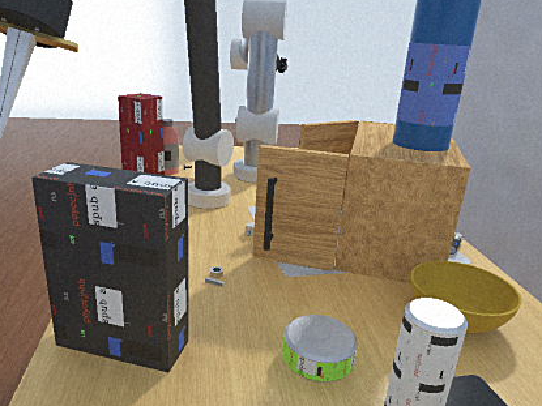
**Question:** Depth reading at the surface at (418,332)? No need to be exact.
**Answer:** 16 inches

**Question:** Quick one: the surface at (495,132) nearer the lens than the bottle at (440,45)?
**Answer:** no

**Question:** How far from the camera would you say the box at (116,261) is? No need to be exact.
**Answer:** 18 inches

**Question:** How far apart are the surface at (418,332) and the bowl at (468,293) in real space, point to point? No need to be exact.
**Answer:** 12 inches

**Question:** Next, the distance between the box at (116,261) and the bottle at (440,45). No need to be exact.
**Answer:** 21 inches

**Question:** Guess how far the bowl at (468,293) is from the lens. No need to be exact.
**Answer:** 27 inches

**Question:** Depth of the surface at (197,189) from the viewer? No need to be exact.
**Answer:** 37 inches

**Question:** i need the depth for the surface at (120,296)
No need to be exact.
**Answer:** 19 inches

